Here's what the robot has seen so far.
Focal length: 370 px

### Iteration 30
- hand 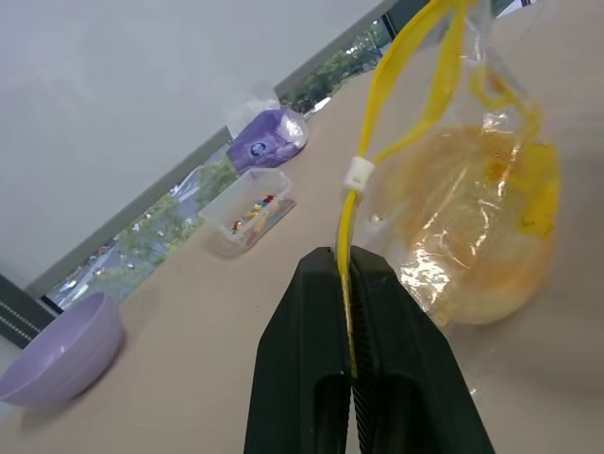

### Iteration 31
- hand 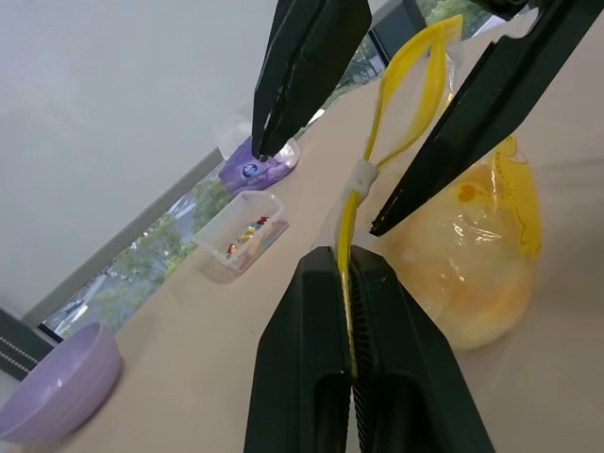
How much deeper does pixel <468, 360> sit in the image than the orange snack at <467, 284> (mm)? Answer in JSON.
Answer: {"result_mm": 32}
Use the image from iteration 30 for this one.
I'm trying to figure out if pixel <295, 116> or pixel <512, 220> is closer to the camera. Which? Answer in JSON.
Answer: {"result": "pixel <512, 220>"}
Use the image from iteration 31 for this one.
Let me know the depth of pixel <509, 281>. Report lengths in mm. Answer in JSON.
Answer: {"result_mm": 143}
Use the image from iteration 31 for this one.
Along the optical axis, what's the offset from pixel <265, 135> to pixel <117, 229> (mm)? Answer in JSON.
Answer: {"result_mm": 578}
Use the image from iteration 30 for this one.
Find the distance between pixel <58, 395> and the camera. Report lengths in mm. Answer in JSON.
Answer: {"result_mm": 331}
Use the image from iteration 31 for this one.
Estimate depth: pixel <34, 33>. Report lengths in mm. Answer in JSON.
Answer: {"result_mm": 574}
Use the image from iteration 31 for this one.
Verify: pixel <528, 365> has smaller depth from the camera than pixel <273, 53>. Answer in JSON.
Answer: {"result": false}
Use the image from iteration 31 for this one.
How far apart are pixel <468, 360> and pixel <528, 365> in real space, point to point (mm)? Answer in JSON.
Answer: {"result_mm": 24}
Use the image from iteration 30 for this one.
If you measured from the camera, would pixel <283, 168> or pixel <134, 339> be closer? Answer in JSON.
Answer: {"result": "pixel <134, 339>"}
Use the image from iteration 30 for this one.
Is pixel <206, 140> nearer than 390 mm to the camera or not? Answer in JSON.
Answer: {"result": false}
